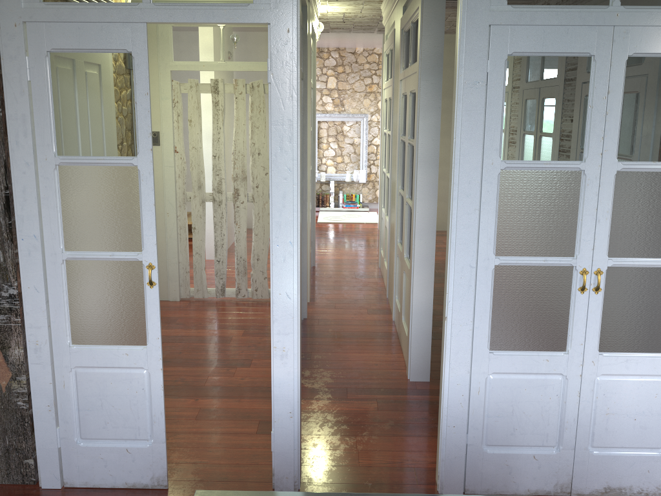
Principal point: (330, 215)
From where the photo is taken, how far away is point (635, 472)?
8.97 feet

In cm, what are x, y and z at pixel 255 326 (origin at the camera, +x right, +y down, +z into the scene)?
(-65, 95, 492)

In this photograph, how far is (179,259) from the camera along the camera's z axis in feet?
18.2

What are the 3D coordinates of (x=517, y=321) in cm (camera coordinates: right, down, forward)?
(86, 48, 263)

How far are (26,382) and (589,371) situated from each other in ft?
8.68

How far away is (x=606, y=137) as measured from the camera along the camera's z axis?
8.06ft

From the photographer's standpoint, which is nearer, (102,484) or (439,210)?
(102,484)

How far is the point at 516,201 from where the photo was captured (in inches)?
99.5

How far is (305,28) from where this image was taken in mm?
4689

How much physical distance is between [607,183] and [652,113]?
0.35 m

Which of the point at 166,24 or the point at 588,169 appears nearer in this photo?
the point at 588,169

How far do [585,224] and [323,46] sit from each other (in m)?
8.48

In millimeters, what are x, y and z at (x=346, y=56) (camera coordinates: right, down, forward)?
(304, -2944, 10554)

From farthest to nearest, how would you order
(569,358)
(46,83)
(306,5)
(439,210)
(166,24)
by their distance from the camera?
(439,210) → (166,24) → (306,5) → (569,358) → (46,83)

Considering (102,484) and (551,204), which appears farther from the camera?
(102,484)

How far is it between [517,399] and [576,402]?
0.27 meters

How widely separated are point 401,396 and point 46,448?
81.8 inches

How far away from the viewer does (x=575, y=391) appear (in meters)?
2.66

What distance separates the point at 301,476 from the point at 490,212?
1.62m

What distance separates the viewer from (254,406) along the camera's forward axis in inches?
141

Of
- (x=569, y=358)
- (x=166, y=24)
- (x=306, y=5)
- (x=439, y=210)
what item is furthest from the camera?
(x=439, y=210)

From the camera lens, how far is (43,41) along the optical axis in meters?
2.42

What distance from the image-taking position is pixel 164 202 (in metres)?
5.40
